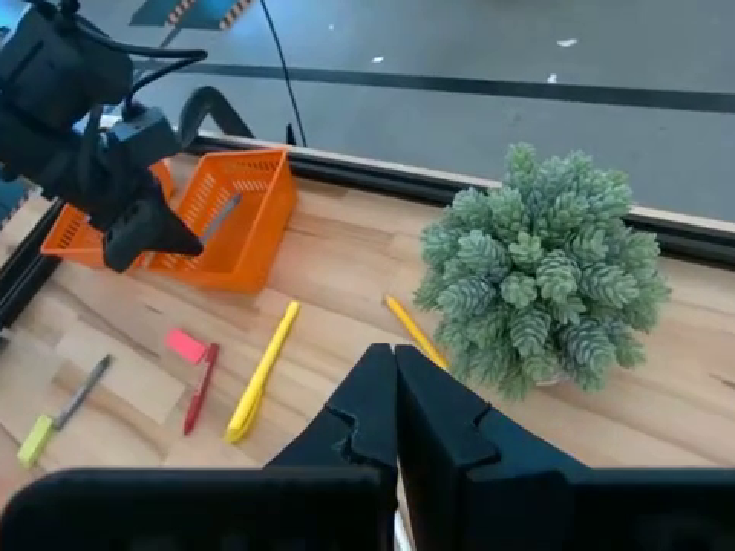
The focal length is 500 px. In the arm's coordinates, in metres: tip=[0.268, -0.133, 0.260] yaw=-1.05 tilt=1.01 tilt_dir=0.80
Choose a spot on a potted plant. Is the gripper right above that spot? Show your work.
Potted plant: at (542, 285)
Where the gripper would land: (534, 526)
Gap right in the image: about 0.036 m
Gap up in the image: about 0.093 m
Image right, in the arm's axes = (cos(yaw), sin(yaw)) = (cos(-1.05), sin(-1.05)) = (0.498, -0.867)
Image up, in the arm's axes = (-sin(yaw), cos(yaw)) = (0.867, 0.498)
Move = gap right * image right + gap up * image up = 0.036 * (0.498, -0.867) + 0.093 * (0.867, 0.498) = (0.099, 0.015) m
Goal = tip + move = (0.268, -0.133) + (0.099, 0.015) = (0.367, -0.118) m
Distance to move = sqrt(0.099^2 + 0.015^2) = 0.100 m
Lined up (within 0.02 m)? 0.100 >= 0.02, so no
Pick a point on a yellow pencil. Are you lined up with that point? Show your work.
Yellow pencil: at (239, 423)
Where the gripper would land: (534, 526)
Gap right in the image: about -0.220 m
Gap up in the image: about 0.086 m
Image right, in the arm's axes = (cos(yaw), sin(yaw)) = (cos(-1.05), sin(-1.05)) = (0.498, -0.867)
Image up, in the arm's axes = (-sin(yaw), cos(yaw)) = (0.867, 0.498)
Move = gap right * image right + gap up * image up = -0.220 * (0.498, -0.867) + 0.086 * (0.867, 0.498) = (-0.035, 0.234) m
Goal = tip + move = (0.268, -0.133) + (-0.035, 0.234) = (0.233, 0.101) m
Distance to move = sqrt((-0.035)^2 + 0.234^2) = 0.237 m
Lined up (within 0.02 m)? 0.237 >= 0.02, so no
